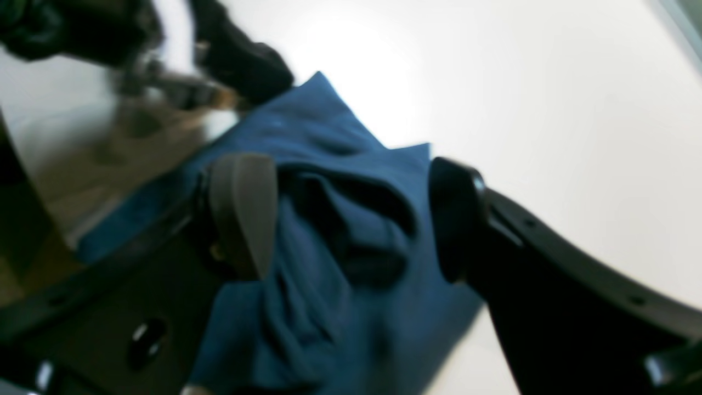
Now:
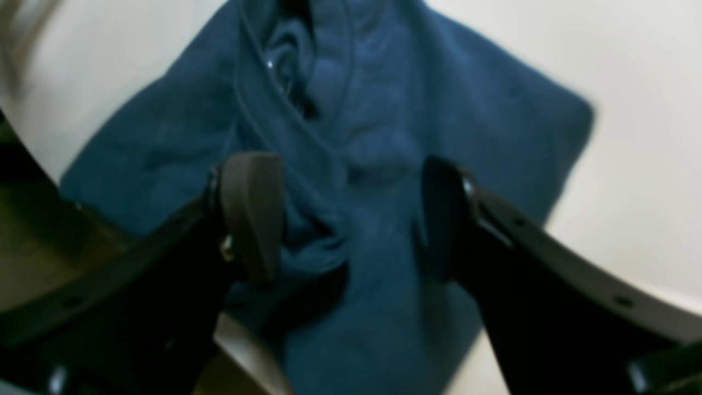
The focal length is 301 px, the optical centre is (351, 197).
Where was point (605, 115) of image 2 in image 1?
hidden
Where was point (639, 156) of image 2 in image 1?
hidden
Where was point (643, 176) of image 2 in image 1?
hidden
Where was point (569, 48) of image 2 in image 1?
[517, 176]
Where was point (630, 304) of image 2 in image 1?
on the gripper
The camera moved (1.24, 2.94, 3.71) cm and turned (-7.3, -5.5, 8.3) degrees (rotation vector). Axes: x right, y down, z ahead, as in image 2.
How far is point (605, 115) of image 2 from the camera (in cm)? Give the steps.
Same point in image 1: hidden, so can't triangulate
Depth by eye ≈ 19.9 cm
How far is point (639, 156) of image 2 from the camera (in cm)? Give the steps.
Same point in image 1: hidden, so can't triangulate
Depth by eye ≈ 19.7 cm
